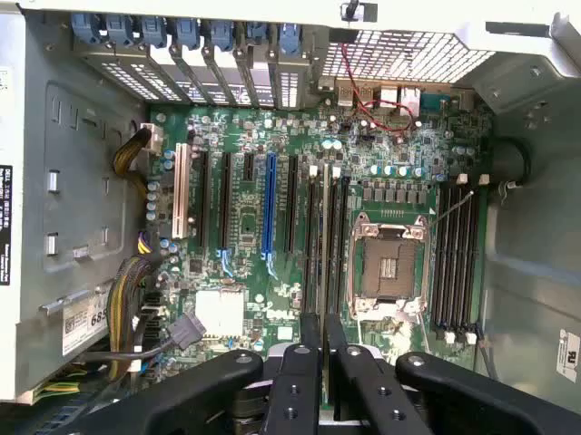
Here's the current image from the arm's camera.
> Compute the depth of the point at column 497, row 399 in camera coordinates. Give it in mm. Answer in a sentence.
It's roughly 82 millimetres from the lens.
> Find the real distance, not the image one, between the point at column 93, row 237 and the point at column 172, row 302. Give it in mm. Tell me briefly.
About 105 millimetres.
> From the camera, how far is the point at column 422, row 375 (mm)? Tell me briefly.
Approximately 96 millimetres.
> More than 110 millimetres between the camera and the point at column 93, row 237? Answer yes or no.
Yes.
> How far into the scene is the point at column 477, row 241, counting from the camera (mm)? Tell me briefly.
Roughly 337 millimetres.
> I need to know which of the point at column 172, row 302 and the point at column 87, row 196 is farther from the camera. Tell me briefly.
The point at column 172, row 302.
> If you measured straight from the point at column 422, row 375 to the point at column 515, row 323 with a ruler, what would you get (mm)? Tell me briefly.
About 259 millimetres apart.
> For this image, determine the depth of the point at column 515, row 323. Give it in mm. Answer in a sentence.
It's roughly 298 millimetres from the lens.
